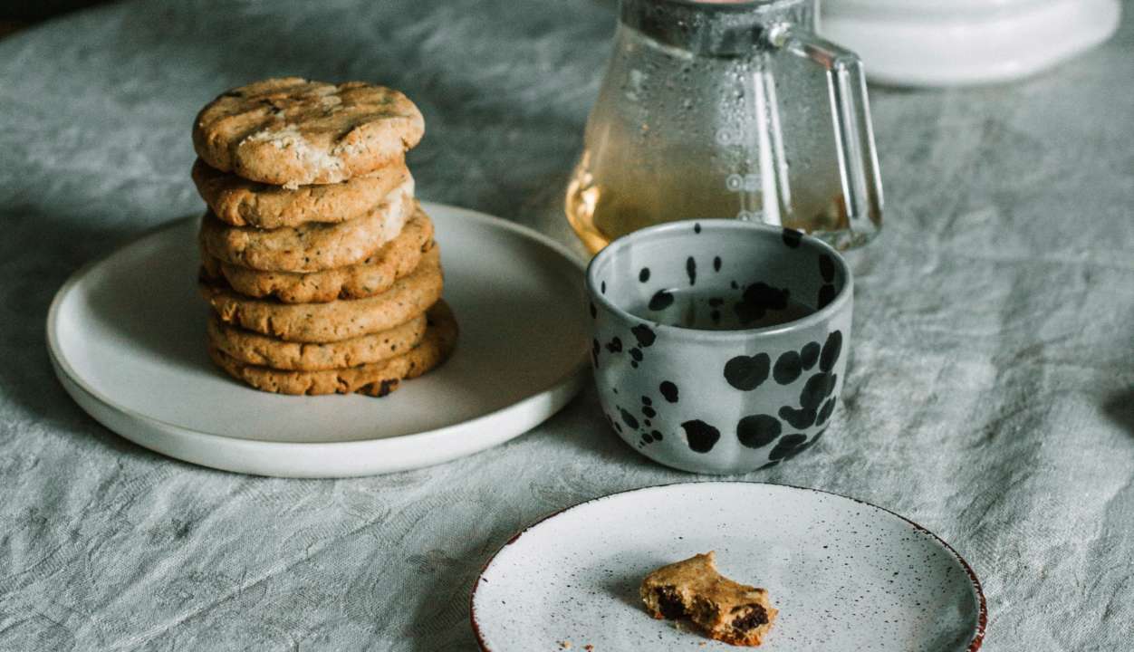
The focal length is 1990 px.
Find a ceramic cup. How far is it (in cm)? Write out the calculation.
Location: (720, 342)
Edges: (593, 331), (847, 349)
Span in the image = √((847 - 593)² + (349 - 331)²) = 255 px
Physical span ≈ 8.6 cm
Distance = focal length · physical span / span in the image = 1990 · 8.6 / 255 = 67.1 cm
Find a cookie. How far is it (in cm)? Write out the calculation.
Location: (354, 374)
Edges: (229, 374), (456, 345)
Span in the image = √((456 - 229)² + (374 - 345)²) = 229 px
Physical span ≈ 8.2 cm
Distance = focal length · physical span / span in the image = 1990 · 8.2 / 229 = 71.3 cm
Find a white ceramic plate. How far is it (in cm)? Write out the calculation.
Location: (324, 435)
Edges: (57, 371), (583, 349)
Span in the image = √((583 - 57)² + (371 - 349)²) = 526 px
Physical span ≈ 19.3 cm
Distance = focal length · physical span / span in the image = 1990 · 19.3 / 526 = 73.0 cm
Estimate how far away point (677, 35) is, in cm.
74.6
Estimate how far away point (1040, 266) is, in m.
0.828
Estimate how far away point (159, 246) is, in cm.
81.0
